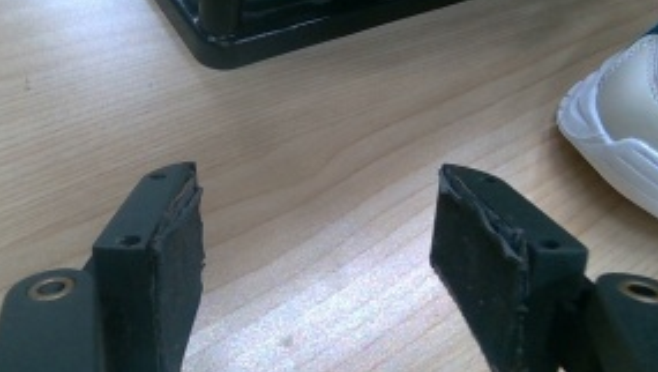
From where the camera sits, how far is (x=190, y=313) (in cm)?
9.6

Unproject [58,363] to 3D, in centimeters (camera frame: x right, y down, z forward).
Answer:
(-3.3, 2.1, 5.7)

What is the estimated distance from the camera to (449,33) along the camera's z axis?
9.89 inches

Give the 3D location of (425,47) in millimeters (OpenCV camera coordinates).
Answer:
(45, -64, 242)

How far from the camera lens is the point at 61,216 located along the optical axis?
0.509 ft

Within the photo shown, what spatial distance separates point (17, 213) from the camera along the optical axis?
0.153 metres

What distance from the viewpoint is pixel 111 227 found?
0.080 metres

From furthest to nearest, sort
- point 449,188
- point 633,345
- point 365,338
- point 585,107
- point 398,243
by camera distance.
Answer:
point 585,107 → point 398,243 → point 365,338 → point 449,188 → point 633,345

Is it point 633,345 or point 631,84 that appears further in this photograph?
point 631,84

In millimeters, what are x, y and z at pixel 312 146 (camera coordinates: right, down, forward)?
(-7, -15, 193)

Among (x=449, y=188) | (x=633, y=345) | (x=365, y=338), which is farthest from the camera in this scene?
(x=365, y=338)

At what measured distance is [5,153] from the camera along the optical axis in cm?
16.5

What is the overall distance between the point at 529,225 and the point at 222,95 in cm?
14.4

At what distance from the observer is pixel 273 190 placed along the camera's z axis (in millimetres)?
177

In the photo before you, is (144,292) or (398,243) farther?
(398,243)

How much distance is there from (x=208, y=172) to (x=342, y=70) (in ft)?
0.262

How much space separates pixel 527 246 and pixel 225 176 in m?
0.119

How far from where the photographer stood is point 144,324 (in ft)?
0.254

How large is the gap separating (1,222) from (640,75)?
216 mm

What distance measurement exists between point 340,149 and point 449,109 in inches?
2.16

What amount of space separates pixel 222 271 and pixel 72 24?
0.134 m

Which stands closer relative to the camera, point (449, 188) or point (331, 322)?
point (449, 188)

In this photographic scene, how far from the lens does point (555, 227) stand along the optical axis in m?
0.085
